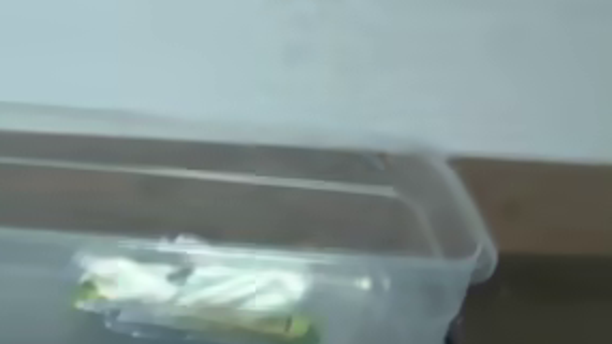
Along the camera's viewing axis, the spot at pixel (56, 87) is 0.57 m out.
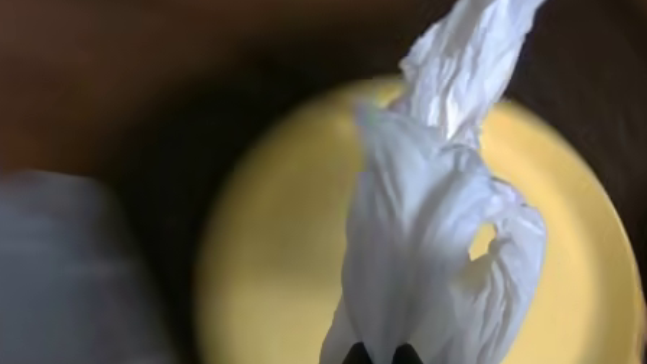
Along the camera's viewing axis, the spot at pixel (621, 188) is 0.22 m out.
